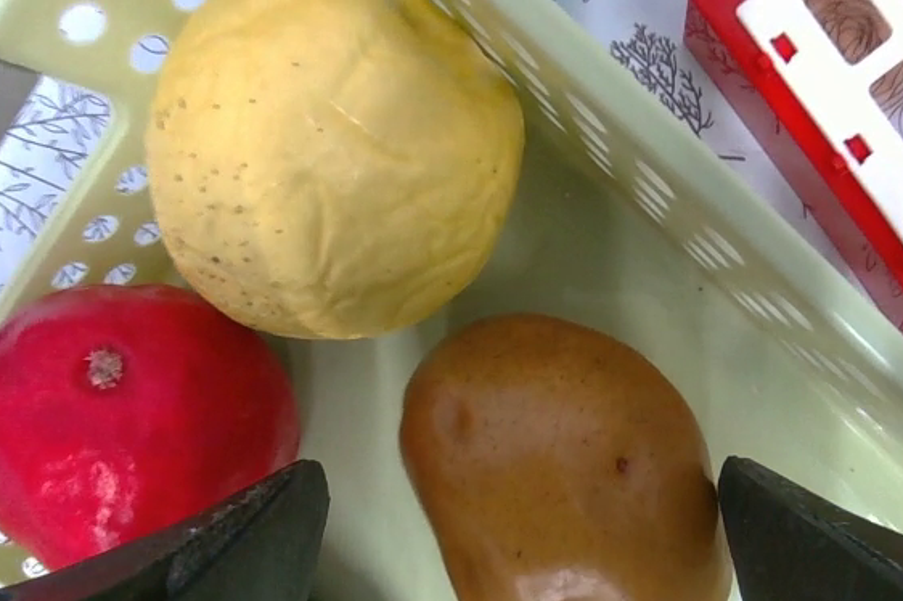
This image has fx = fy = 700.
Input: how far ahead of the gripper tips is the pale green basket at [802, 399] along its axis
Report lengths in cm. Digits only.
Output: 2.9
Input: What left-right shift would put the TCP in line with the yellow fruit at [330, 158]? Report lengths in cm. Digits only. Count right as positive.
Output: -3.1
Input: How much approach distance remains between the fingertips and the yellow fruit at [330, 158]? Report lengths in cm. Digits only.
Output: 2.0
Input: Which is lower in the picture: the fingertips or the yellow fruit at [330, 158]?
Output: the fingertips
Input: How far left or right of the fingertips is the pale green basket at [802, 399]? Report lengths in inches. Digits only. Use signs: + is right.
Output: 2.8
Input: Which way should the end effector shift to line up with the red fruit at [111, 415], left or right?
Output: left
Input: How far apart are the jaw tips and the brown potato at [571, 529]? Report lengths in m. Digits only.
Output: 0.020
